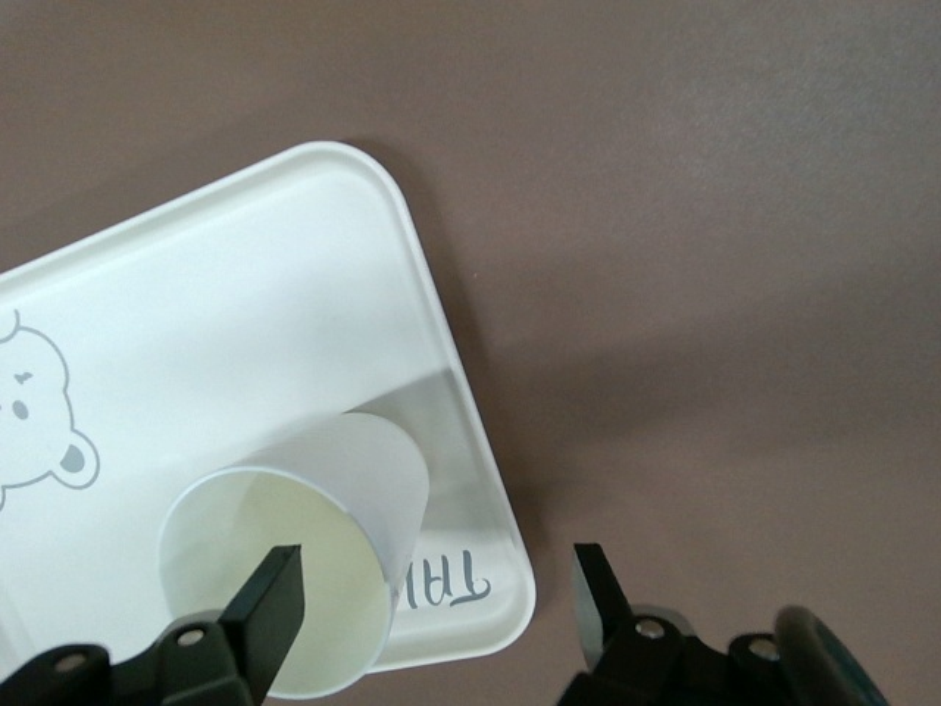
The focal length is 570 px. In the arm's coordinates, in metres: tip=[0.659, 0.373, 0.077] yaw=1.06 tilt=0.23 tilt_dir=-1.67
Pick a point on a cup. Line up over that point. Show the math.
Cup: at (338, 491)
Spot straight below the gripper: (482, 466)
Error right in the picture ≈ -0.027 m
Error up in the picture ≈ 0.022 m, after correcting for the viewing angle (in raw pixels, the point is below the landing spot)
Picture right, in the arm's axes = (cos(yaw), sin(yaw)) = (cos(1.06), sin(1.06)) = (0.489, 0.872)
Picture up, in the arm's axes = (-sin(yaw), cos(yaw)) = (-0.872, 0.489)
Move = error right × picture right + error up × picture up = -0.027 × (0.489, 0.872) + 0.022 × (-0.872, 0.489) = (-0.032, -0.013) m
New position = tip + move = (0.659, 0.373) + (-0.032, -0.013) = (0.627, 0.360) m
Length of the move = √((-0.032)² + (-0.013)²) = 0.035 m
Lined up before moving (within 0.02 m)? 0.035 ≥ 0.02, so no
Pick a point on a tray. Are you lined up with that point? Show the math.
Tray: at (266, 305)
Spot straight below the gripper: (482, 466)
Error right in the picture ≈ -0.090 m
Error up in the picture ≈ 0.064 m
Picture right, in the arm's axes = (cos(yaw), sin(yaw)) = (cos(1.06), sin(1.06)) = (0.489, 0.872)
Picture up, in the arm's axes = (-sin(yaw), cos(yaw)) = (-0.872, 0.489)
Move = error right × picture right + error up × picture up = -0.090 × (0.489, 0.872) + 0.064 × (-0.872, 0.489) = (-0.100, -0.047) m
New position = tip + move = (0.659, 0.373) + (-0.100, -0.047) = (0.559, 0.326) m
Length of the move = √((-0.100)² + (-0.047)²) = 0.110 m
Lined up (within 0.02 m)? 0.110 ≥ 0.02, so no
